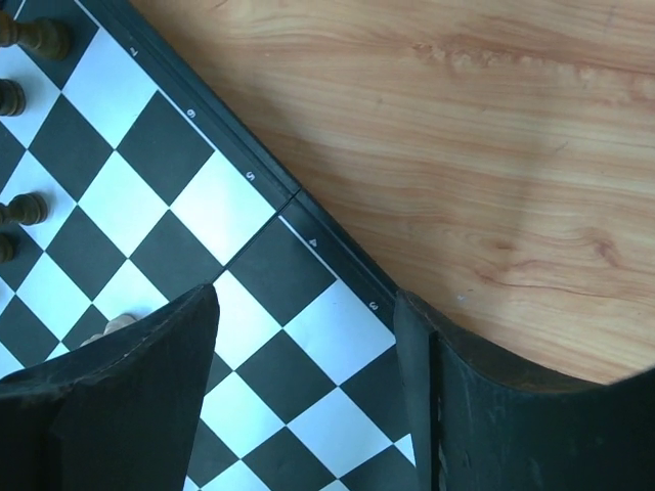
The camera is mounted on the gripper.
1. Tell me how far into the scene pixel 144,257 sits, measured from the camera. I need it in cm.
20.3 centimetres
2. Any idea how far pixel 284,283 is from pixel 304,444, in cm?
8.1 centimetres
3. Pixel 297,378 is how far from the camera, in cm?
19.8 centimetres
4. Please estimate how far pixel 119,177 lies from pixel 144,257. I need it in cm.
3.8 centimetres
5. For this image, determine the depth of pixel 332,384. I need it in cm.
19.4 centimetres
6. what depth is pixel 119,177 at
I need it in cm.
19.5 centimetres
